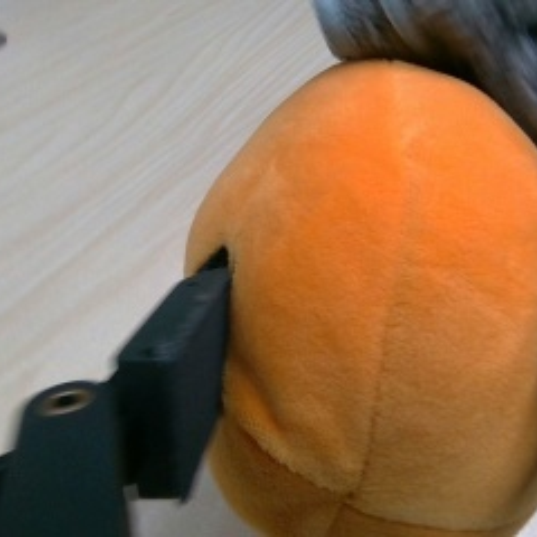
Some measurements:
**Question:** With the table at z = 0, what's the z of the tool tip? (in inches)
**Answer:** 3.3

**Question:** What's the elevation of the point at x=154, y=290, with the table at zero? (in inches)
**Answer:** 0.0

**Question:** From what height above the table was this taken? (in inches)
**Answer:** 6.8

